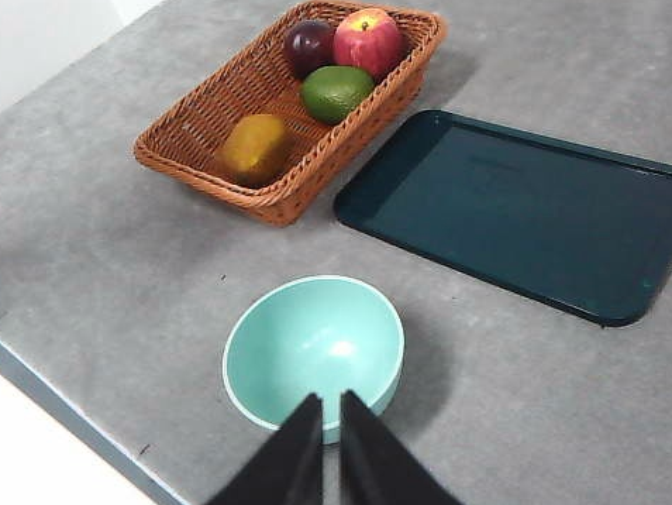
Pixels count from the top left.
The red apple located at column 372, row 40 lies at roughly 61 centimeters from the camera.
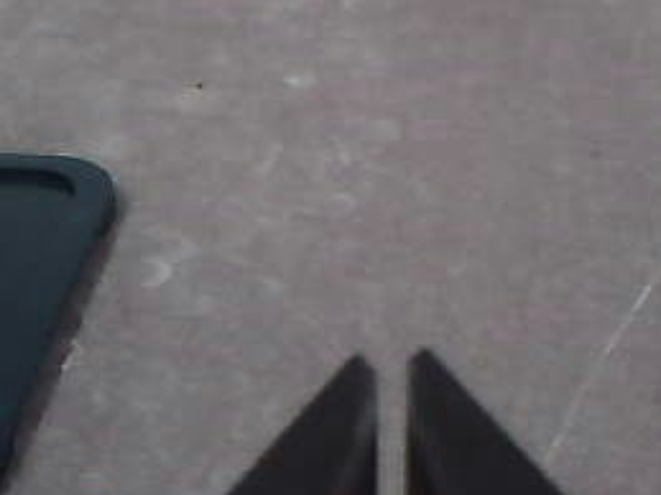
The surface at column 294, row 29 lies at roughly 51 centimeters from the camera.
